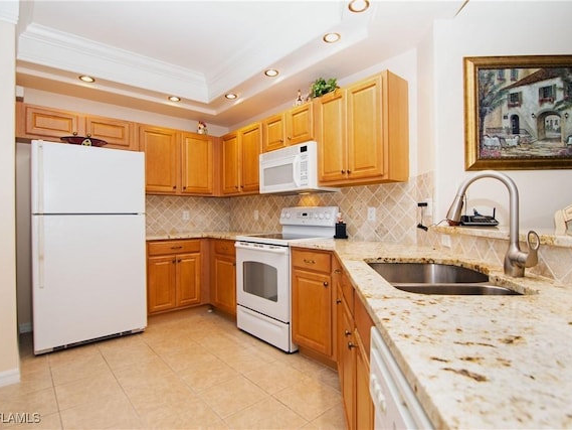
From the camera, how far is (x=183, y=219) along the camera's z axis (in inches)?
157

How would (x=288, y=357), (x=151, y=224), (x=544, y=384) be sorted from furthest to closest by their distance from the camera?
(x=151, y=224) → (x=288, y=357) → (x=544, y=384)

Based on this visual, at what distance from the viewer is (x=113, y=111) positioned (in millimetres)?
3508

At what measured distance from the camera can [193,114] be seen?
12.6 ft

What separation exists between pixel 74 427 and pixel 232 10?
2.78 m

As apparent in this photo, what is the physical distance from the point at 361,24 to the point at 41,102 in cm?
306

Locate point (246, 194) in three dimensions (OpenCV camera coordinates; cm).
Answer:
(-47, -24, 377)

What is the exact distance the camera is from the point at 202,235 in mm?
3517

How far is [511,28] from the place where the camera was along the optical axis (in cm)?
199

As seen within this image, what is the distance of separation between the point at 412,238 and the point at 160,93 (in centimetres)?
281

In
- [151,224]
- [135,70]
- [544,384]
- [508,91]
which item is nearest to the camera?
[544,384]

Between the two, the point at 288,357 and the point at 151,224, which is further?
the point at 151,224

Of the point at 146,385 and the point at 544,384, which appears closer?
the point at 544,384

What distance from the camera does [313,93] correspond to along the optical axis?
271 cm

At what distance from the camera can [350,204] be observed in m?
2.81

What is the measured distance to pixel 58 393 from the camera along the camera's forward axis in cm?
197

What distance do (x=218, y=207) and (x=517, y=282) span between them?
366 cm

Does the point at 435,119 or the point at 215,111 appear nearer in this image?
the point at 435,119

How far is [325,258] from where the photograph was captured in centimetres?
221

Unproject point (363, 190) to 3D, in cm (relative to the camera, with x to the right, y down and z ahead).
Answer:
(67, -21, 271)

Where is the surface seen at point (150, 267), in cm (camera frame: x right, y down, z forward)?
(-136, 53, 319)

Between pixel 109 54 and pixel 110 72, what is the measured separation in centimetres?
14

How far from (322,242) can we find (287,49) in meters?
1.54
